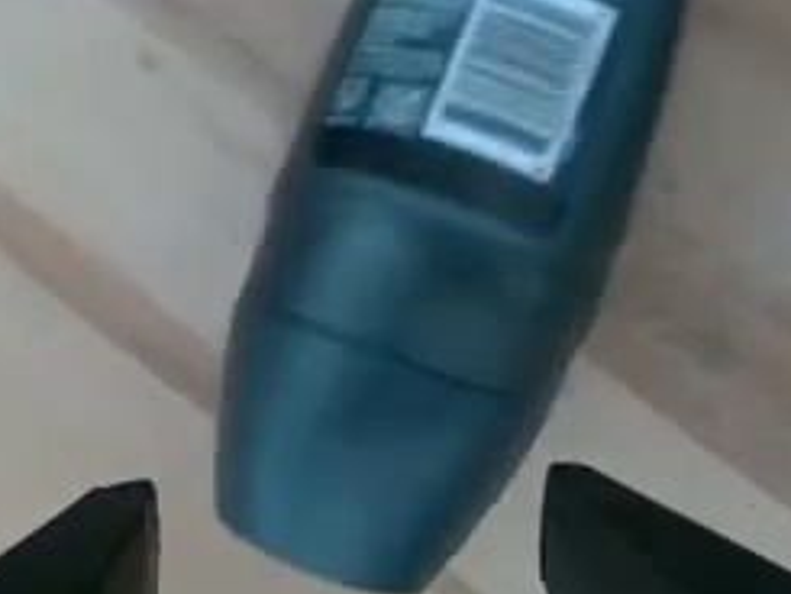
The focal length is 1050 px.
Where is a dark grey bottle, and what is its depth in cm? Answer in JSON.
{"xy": [472, 146], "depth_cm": 11.8}
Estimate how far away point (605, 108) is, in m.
0.121
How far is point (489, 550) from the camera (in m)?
0.171
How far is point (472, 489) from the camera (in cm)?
12.5
